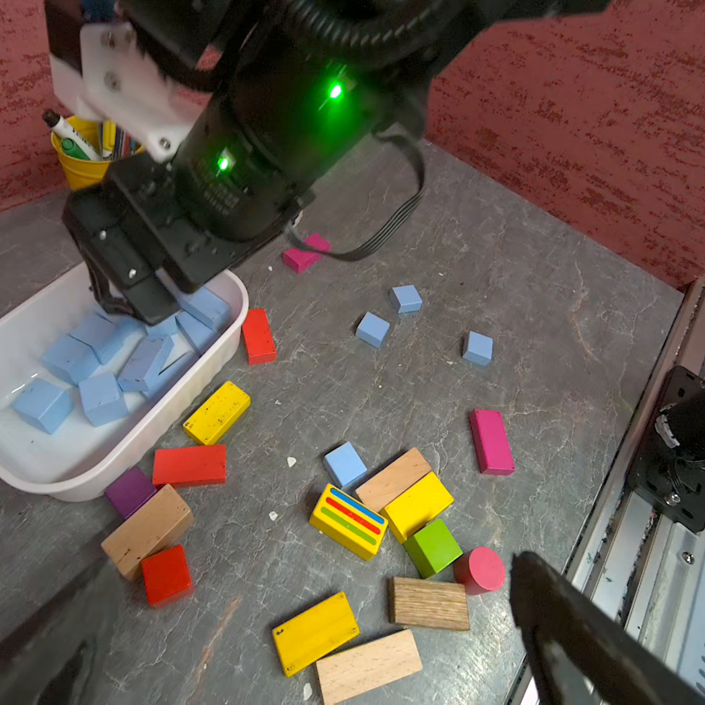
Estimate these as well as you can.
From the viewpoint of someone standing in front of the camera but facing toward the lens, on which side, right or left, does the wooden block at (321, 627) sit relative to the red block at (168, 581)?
Left
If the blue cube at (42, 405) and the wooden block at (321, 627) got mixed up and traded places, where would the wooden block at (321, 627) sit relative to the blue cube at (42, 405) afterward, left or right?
Left
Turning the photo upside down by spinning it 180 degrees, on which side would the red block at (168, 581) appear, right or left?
Right
